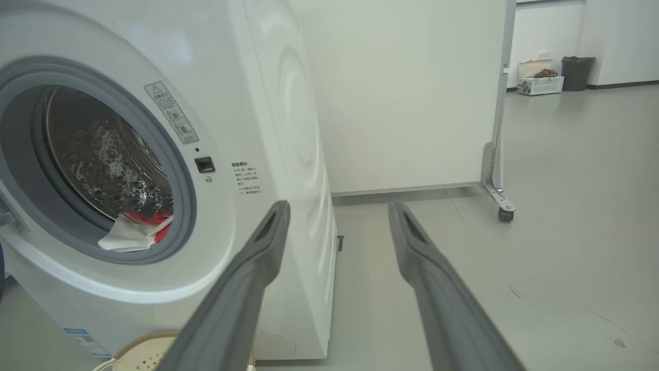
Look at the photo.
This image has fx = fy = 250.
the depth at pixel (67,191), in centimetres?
Somewhere near 43.9 cm.
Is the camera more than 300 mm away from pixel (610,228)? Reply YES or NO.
YES.
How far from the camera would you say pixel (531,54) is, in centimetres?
Roughly 282.9 cm.
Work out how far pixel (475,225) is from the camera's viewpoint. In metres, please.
Depth: 0.845 m.
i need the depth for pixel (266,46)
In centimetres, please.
Roughly 32.5 cm.
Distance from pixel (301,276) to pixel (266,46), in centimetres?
Around 33.0 cm, point to point.
